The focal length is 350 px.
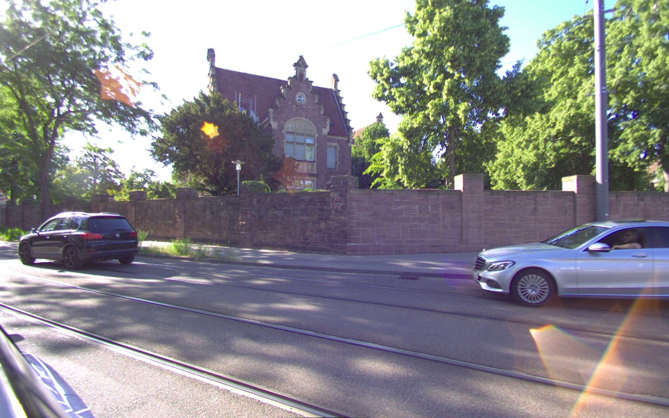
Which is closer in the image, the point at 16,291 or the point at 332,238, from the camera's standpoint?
the point at 16,291

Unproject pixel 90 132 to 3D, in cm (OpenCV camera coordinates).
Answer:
(-1550, -478, 2256)

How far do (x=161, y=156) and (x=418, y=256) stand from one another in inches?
728

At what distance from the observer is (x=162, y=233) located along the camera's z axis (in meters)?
18.7

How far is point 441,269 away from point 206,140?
17.3m

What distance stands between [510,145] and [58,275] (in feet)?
144

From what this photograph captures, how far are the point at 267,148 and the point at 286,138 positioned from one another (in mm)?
12573

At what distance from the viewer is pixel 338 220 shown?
12.4 meters

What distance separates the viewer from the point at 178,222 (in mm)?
17718

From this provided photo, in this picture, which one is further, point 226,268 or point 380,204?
point 380,204

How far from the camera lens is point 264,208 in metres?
14.5

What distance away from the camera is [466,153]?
72.6ft

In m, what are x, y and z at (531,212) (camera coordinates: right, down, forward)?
(7.15, 0.17, 12.27)

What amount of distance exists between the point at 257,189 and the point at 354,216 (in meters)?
5.09

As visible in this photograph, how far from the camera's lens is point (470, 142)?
20614 mm

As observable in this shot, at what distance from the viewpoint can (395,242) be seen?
12197 millimetres

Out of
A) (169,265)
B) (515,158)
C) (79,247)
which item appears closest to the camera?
(79,247)

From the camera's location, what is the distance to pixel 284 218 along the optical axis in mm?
13901

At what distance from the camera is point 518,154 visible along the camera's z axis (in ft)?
126

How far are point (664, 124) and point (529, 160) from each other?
9439mm

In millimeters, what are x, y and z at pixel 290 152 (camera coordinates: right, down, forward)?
(-4033, -5671, 36278)

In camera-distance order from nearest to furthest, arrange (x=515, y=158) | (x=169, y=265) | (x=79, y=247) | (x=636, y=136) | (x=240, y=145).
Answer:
(x=79, y=247), (x=169, y=265), (x=240, y=145), (x=636, y=136), (x=515, y=158)

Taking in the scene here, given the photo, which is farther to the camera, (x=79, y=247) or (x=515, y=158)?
(x=515, y=158)
